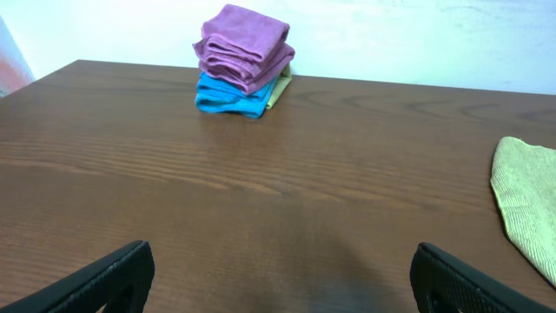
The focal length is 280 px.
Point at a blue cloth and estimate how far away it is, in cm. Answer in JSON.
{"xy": [221, 98], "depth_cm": 45.2}
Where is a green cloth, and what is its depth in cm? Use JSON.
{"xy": [279, 88], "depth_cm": 52.7}
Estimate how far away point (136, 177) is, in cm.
34.6
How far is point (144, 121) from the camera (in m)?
0.446
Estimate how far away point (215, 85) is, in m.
0.445
